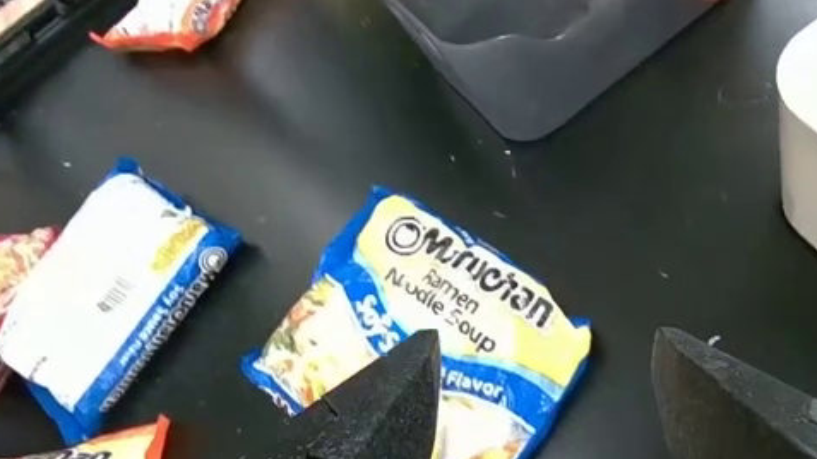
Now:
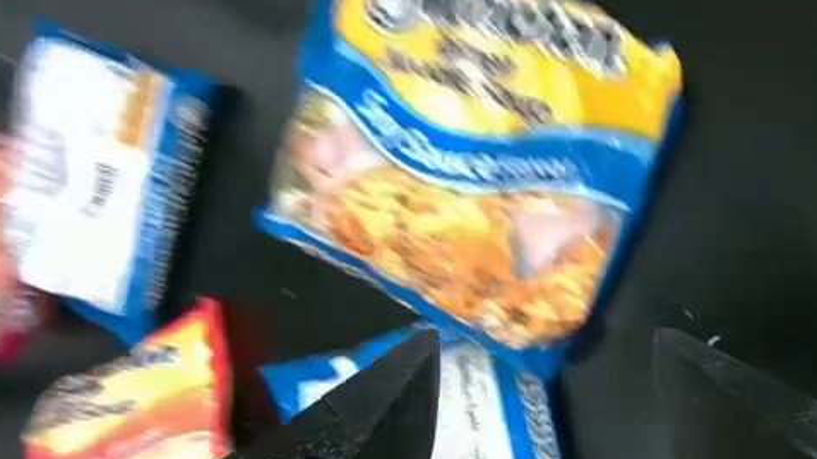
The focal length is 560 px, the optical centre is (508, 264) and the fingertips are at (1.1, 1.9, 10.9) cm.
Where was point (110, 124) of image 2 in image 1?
[147, 251]
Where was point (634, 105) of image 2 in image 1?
[554, 358]
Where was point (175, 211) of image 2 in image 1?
[165, 331]
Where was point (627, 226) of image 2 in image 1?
[530, 446]
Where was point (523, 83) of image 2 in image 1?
[481, 320]
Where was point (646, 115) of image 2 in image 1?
[560, 367]
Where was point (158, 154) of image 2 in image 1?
[173, 283]
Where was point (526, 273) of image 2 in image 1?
out of view
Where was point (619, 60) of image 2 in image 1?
[549, 324]
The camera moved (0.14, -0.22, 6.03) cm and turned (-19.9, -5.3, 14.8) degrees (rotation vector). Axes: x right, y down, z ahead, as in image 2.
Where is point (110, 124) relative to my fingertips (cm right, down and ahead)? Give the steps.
Match in image 1: (147, 251)
Lens distortion: small
Corrected for the turn = (147, 251) rotated by (19.9, 5.3, -14.8) degrees = (187, 144)
Disparity in x = 187 − 110 = 77 px
Pixels from centre = 187 − 508 = -321 px
Depth = (focal length × move right − pixels from centre × move ahead) / disparity = (560 × 0.14 − (-321) × 6.03) / 77 = (78.4 − (-1935.63)) / 77 = 2014.03 / 77 = 26.2 cm
Right of the camera ≈ -18.9 cm
Down from the camera ≈ -6.6 cm
Offset = (right, down, depth) − fingertips = (-18.9, -6.6, 26.2) − (1.1, 1.9, 10.9) = (-20.0, -8.5, 15.3) cm
Between the fingers? no
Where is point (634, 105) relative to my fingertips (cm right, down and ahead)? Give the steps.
Match in image 1: (554, 358)
Lens distortion: small
Corrected for the turn = (554, 358) rotated by (19.9, 5.3, -14.8) degrees = (605, 141)
Disparity in y = 141 − 105 = 36 px
Pixels from centre = 141 − 264 = -123 px
Depth = (focal length × move down − pixels from centre × move ahead) / disparity = (560 × (-0.22) − (-123) × 6.03) / 36 = (-123.2 − (-741.69)) / 36 = 618.49 / 36 = 17.2 cm
Right of the camera = (x − centre x) × depth / focal length = (634 − 508) × 17.2 / 560 = 3.9 cm
Down from the camera = (y − centre y) × depth / focal length = (105 − 264) × 17.2 / 560 = -4.9 cm
Offset = (right, down, depth) − fingertips = (3.9, -4.9, 17.2) − (1.1, 1.9, 10.9) = (2.8, -6.8, 6.3) cm
Between the fingers? no
